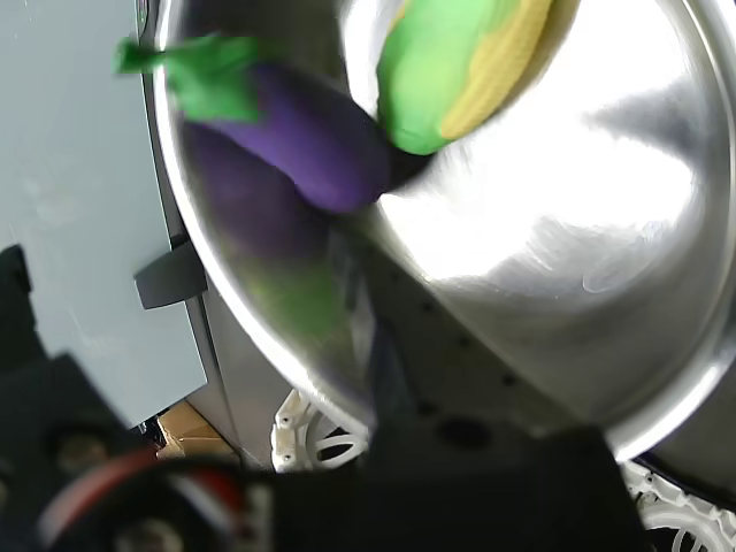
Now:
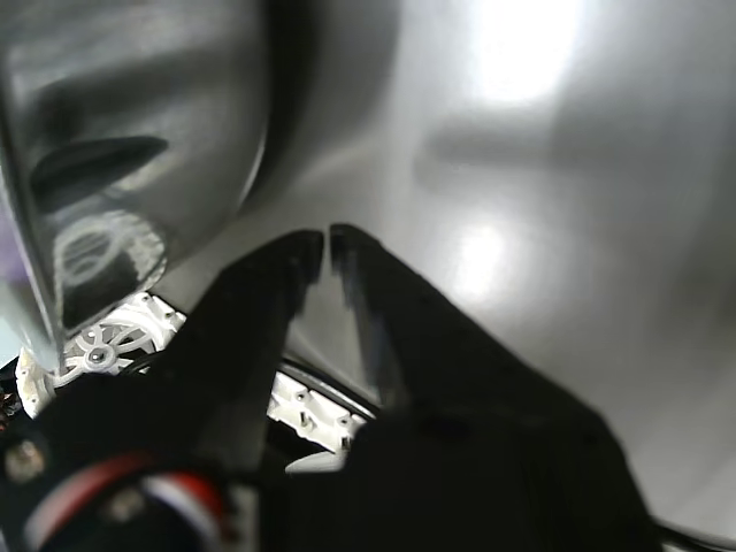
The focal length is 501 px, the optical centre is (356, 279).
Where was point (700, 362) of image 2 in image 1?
out of view
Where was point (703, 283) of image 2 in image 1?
out of view
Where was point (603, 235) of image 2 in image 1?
out of view
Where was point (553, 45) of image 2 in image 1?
out of view
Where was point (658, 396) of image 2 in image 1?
out of view
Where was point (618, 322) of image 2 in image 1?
out of view
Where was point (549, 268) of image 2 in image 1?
out of view
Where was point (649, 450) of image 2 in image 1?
out of view
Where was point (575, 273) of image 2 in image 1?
out of view
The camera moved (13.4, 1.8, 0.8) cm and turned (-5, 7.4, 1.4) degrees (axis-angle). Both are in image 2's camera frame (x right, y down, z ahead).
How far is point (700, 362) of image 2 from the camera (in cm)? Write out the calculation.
In image 1: out of view, so can't triangulate
Depth by eye ≈ 11.4 cm
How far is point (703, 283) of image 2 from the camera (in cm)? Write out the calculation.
In image 1: out of view, so can't triangulate
Depth by eye ≈ 10.4 cm
